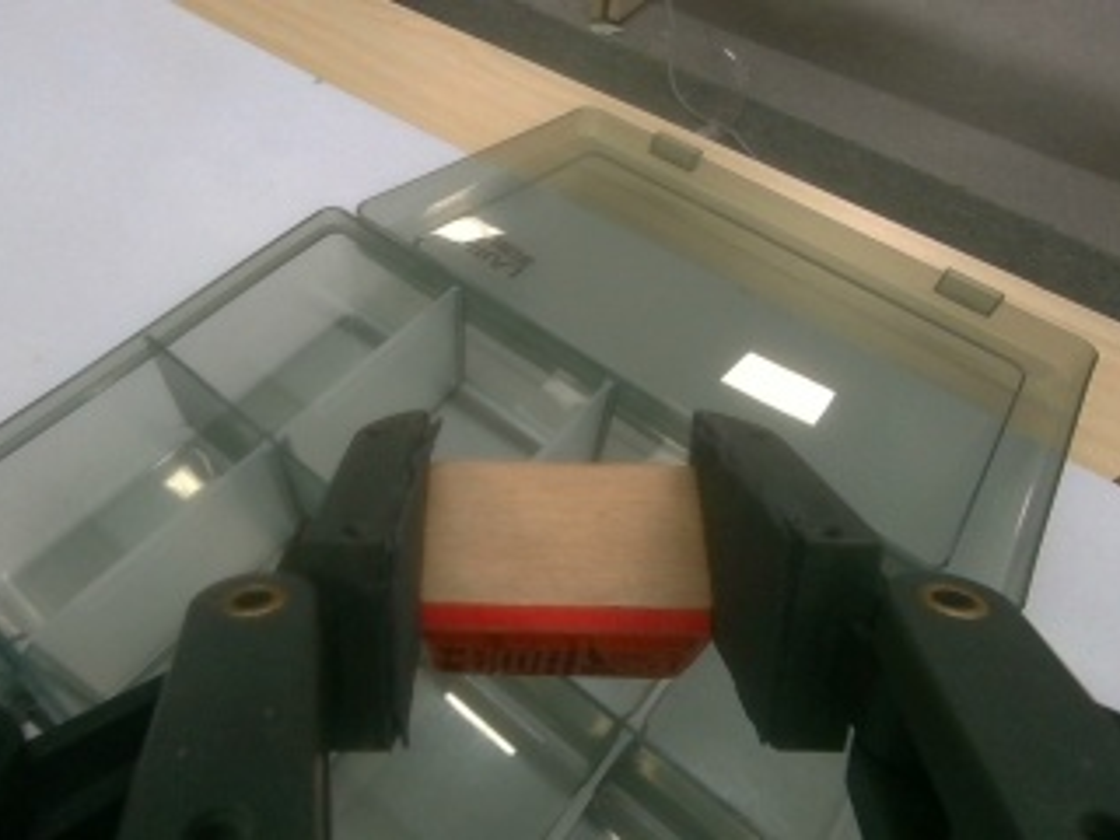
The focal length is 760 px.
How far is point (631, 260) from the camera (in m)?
0.265
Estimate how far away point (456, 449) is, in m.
0.221
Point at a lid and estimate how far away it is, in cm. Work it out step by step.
Location: (743, 309)
Endpoints: (441, 168), (1056, 479)
Span in pixels = √((1056 - 441)² + (479 - 168)²) = 689 px
True span ≈ 22.0 cm
Distance from the camera = focal length · true span / span in pixels = 760 · 22.0 / 689 = 24.3 cm
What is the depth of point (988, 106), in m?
1.524
